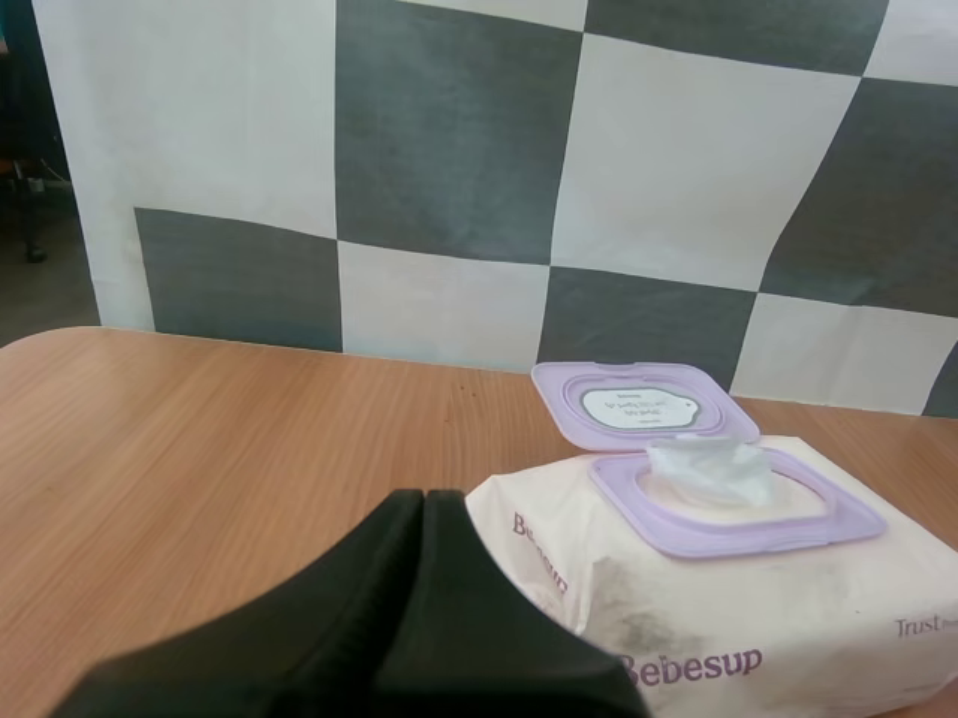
<question>How far into the scene is the white wipe, counting from the camera? I need it in mm. A rough figure will do.</question>
<answer>223</answer>
<question>Width of the white wipe please. I need it in mm. A rough figure will do.</question>
<answer>25</answer>
